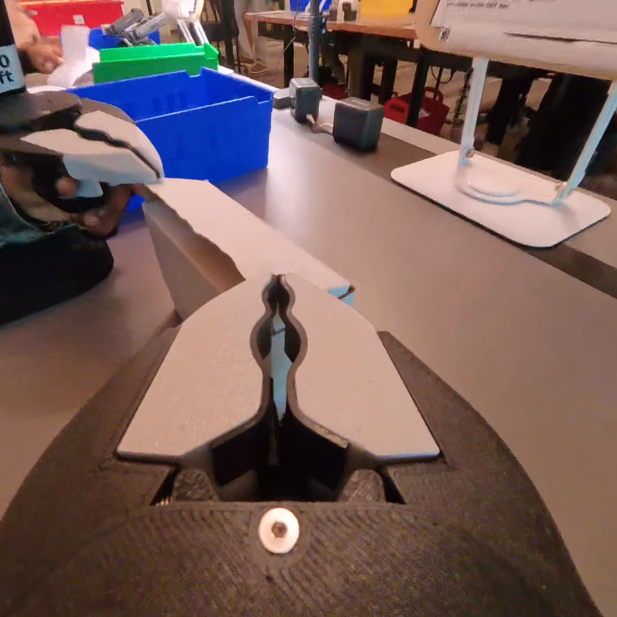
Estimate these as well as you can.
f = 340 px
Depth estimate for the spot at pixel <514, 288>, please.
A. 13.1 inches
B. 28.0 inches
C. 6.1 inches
A. 13.1 inches

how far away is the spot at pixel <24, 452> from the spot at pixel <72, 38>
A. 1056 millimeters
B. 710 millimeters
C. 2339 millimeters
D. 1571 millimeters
A. 1056 millimeters

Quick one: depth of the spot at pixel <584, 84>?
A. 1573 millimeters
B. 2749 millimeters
A. 1573 millimeters

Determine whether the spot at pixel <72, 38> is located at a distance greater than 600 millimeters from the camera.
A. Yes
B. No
A. Yes

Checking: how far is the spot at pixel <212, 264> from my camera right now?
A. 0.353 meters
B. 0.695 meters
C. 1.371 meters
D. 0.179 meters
D. 0.179 meters

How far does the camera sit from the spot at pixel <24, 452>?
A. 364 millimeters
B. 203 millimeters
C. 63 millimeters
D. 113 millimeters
B. 203 millimeters

